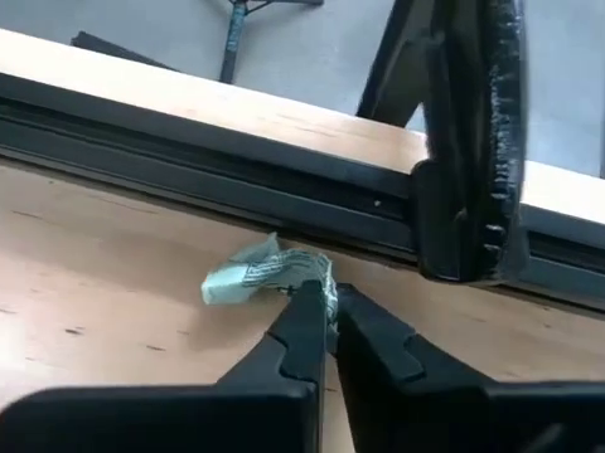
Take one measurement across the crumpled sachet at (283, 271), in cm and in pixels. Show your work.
Actual span ≈ 2.9 cm
Edges: (218, 267), (331, 274)
Span in the image = √((331 - 218)² + (274 - 267)²) = 113 px
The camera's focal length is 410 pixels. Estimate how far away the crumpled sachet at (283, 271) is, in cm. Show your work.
Distance = focal length × actual span / span in the image = 410 × 2.9 / 113 = 10.5 cm
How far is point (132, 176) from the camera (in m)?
0.110
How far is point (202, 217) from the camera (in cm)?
11.7
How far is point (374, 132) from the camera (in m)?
0.106
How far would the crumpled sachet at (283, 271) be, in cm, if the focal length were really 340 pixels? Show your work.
Distance = focal length × actual span / span in the image = 340 × 2.9 / 113 = 8.7 cm
